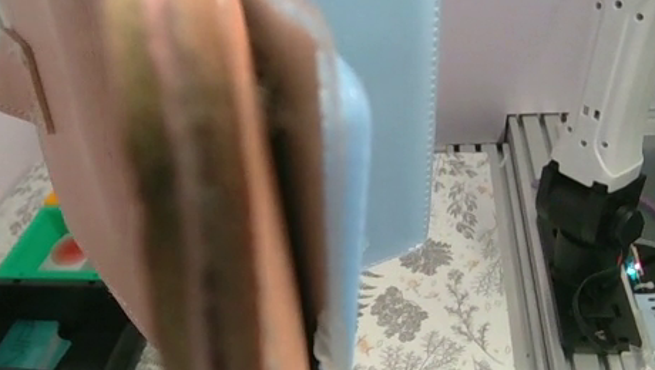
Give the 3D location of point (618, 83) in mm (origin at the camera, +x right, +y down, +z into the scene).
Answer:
(226, -79, 485)

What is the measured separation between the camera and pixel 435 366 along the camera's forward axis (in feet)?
1.97

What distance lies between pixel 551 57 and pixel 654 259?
1.029 feet

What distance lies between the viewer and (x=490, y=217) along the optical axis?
755 mm

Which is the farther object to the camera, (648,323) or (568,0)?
(568,0)

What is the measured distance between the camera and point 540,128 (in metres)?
0.88

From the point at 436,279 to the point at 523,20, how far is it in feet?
1.22

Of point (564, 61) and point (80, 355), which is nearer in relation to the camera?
point (80, 355)

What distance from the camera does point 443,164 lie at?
2.773ft

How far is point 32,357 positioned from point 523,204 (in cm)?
58.8

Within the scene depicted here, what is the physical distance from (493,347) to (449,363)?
47 mm

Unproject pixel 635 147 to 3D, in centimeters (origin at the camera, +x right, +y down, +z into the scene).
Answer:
(25.6, -3.1, 52.1)

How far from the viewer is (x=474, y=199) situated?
78.2 cm

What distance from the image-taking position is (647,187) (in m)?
0.76

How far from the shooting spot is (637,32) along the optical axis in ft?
1.50

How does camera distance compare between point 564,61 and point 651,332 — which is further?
point 564,61

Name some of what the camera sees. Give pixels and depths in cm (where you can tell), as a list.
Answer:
- salmon cover (181, 202)
- green bin (32, 258): 70.3 cm

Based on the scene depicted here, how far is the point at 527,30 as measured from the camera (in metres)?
0.83
